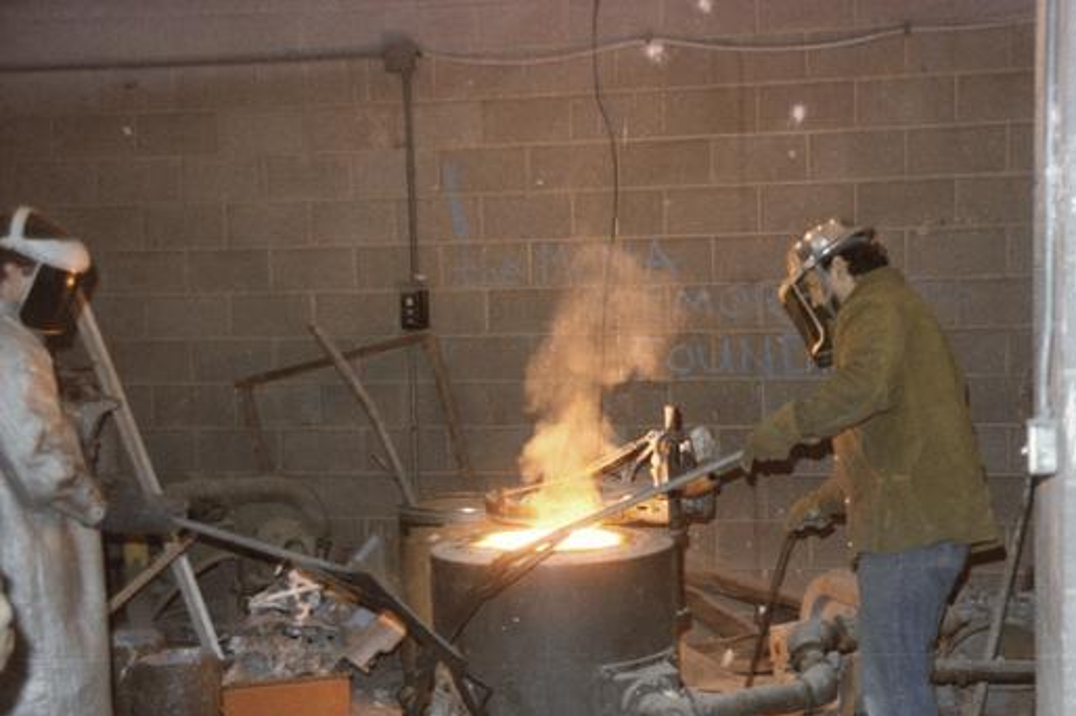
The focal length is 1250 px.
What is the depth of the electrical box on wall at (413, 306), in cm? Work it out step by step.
Opposite edges: (415, 287), (415, 331)
Actual size ≈ 24.3 cm
Size in pixels = 331 - 287 = 44 px
Depth = focal length × actual size / size in pixels = 1250 × 24.3 / 44 = 690.3 cm
